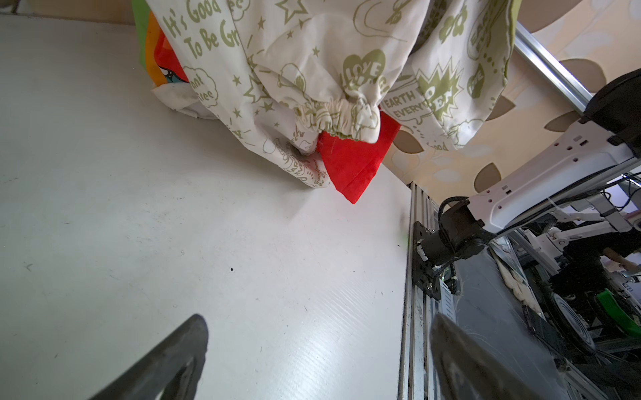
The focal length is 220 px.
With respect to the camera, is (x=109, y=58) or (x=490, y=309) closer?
(x=109, y=58)

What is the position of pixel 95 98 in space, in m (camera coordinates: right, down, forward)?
(-0.299, -0.125, 0.297)

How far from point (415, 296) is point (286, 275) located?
0.875 feet

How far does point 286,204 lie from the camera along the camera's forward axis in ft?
1.24

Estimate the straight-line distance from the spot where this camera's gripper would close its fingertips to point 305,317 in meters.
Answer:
0.21

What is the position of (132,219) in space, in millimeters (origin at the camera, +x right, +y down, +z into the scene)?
(-201, 20, 240)

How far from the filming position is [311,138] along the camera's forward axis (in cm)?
34.7

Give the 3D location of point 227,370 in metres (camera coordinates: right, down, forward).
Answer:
(-0.087, 0.151, 0.211)

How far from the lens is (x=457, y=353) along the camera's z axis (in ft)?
0.25

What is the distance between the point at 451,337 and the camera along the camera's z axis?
8.1 centimetres

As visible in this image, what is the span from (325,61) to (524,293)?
934 millimetres

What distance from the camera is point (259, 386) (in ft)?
0.71

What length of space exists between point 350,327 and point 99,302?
27.2 centimetres

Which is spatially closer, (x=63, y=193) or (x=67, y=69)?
(x=63, y=193)

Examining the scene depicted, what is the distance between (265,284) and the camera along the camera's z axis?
0.913 ft

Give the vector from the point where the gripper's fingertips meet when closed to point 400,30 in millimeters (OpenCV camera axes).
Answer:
(58, -164, 65)

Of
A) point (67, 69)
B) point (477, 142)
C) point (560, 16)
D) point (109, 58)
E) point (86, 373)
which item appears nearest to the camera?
point (86, 373)

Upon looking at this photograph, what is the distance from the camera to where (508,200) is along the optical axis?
38.8cm

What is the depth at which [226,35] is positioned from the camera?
0.634 ft

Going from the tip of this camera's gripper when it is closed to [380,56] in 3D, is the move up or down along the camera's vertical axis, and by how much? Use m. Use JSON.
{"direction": "up", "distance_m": 0.151}

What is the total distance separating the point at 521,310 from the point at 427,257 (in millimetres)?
429

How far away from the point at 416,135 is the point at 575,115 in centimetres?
61.9

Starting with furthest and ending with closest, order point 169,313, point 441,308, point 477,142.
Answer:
point 477,142 → point 441,308 → point 169,313

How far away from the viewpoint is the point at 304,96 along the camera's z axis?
8.06 inches

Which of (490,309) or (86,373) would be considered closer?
(86,373)

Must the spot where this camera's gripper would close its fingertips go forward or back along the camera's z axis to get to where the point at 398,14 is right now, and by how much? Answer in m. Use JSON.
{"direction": "forward", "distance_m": 0.064}

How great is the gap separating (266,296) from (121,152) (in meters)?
0.24
